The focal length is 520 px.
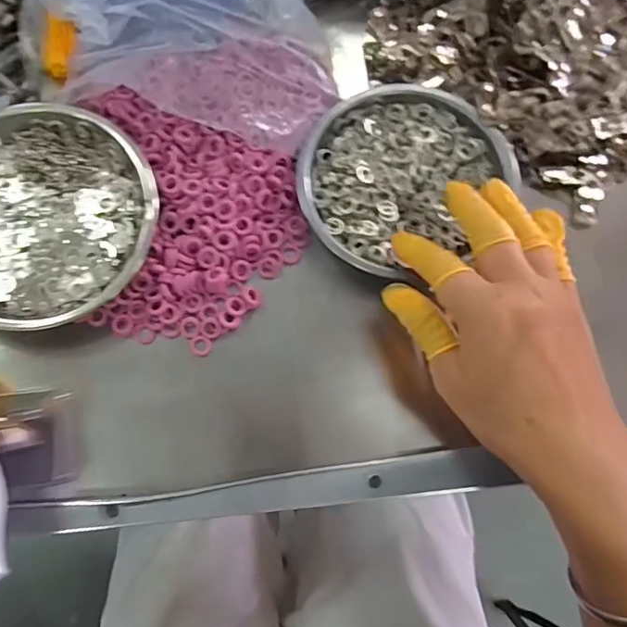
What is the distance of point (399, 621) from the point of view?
39.8 cm

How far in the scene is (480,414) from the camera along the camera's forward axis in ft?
0.895

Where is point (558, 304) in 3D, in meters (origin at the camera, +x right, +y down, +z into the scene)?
(0.116, -0.003, 0.283)

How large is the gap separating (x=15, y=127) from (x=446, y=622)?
469 millimetres

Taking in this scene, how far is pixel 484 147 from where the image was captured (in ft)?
1.193

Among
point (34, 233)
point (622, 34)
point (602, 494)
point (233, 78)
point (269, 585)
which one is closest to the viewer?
point (602, 494)

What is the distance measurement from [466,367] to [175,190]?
0.659 ft

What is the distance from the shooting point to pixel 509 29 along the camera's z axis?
1.235ft

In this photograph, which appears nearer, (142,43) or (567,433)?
(567,433)

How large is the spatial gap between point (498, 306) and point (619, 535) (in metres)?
0.116

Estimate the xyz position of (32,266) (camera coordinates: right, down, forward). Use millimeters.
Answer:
(-178, -29, 305)

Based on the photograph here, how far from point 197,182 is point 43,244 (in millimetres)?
105

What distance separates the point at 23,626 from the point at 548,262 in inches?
37.69

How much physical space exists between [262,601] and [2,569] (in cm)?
25.7

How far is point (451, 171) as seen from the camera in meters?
0.362

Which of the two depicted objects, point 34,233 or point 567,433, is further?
point 34,233

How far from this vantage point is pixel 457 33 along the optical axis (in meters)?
0.386

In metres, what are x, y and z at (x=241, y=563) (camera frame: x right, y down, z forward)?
(-0.060, 0.203, 0.402)

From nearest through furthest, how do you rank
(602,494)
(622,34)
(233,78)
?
1. (602,494)
2. (233,78)
3. (622,34)

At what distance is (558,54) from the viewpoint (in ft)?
1.232

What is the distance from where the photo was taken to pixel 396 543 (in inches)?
15.79

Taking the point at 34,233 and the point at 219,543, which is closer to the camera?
the point at 34,233

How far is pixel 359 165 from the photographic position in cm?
34.6
